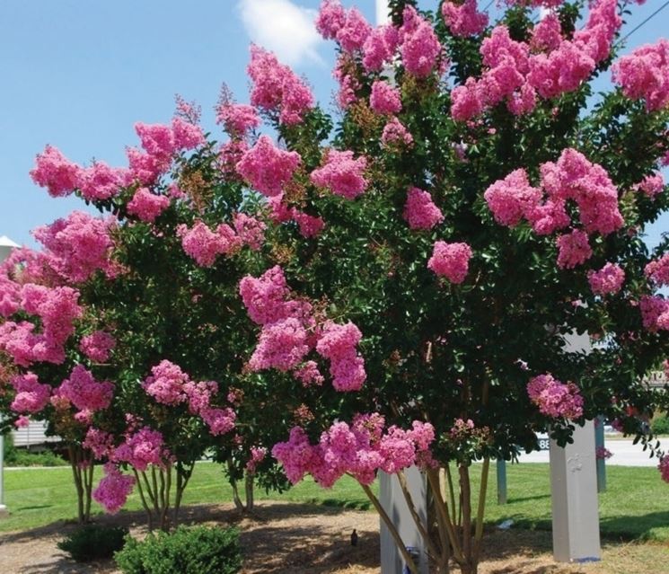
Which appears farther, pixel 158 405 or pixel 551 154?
pixel 158 405

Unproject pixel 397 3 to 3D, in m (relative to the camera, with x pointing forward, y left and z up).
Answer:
(5.56, -0.39, 1.77)

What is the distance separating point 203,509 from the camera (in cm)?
1442

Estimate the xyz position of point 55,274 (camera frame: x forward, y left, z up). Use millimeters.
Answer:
(7480, 2340, 105)

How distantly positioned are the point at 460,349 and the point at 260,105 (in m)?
2.08

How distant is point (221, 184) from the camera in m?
6.04

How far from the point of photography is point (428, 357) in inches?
201

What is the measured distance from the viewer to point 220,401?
589 cm

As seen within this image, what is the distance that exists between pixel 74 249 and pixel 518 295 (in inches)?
115

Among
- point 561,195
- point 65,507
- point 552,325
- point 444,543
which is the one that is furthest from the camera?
point 65,507

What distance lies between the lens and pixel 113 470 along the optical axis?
709 centimetres

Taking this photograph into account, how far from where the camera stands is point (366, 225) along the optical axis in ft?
16.0

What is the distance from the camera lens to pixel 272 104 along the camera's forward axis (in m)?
5.69

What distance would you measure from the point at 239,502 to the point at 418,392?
852cm

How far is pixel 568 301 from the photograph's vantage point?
489 centimetres

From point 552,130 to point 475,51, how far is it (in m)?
0.82

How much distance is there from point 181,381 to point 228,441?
575mm

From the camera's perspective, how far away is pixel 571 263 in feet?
14.1

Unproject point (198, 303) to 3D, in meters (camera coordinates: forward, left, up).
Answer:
(5.94, 0.91, -0.11)

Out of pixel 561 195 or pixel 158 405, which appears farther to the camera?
pixel 158 405

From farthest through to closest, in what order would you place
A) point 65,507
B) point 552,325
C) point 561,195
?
point 65,507
point 552,325
point 561,195

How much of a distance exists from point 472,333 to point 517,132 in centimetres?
112

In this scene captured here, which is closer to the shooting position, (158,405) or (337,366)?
(337,366)
